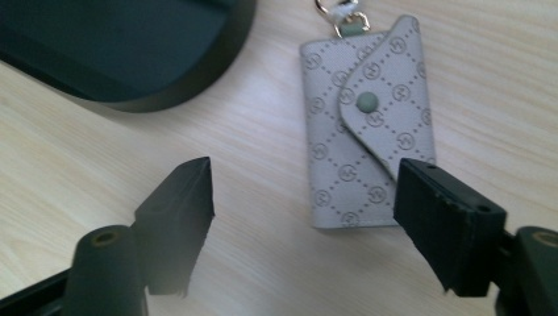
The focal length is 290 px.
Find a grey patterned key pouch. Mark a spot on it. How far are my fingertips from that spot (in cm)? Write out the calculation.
Where the fingertips would meet: at (301, 174), depth: about 11.2 cm
Grey patterned key pouch: at (369, 125), depth: about 13.9 cm
Ahead = object depth - fingertip depth = 13.9 - 11.2 = 2.7 cm
Right of the fingertips: about 3.5 cm
Down from the fingertips: about -2.2 cm
Distance = sqrt(ahead^2 + right^2 + down^2) = sqrt(2.7^2 + 3.5^2 + (-2.2)^2) = 4.9 cm
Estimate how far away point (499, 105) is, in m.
0.157
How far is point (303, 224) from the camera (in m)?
0.168
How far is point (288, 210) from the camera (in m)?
0.170
